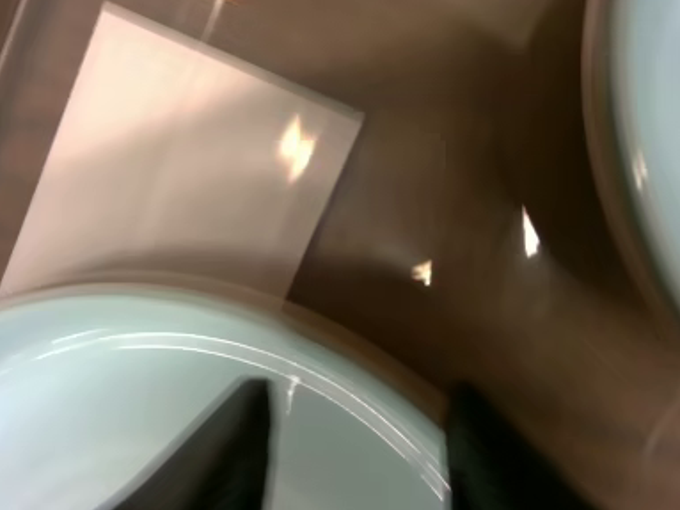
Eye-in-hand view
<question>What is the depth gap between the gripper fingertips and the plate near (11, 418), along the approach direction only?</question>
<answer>0.033 metres.</answer>
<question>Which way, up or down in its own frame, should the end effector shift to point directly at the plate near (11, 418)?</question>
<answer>Down.</answer>
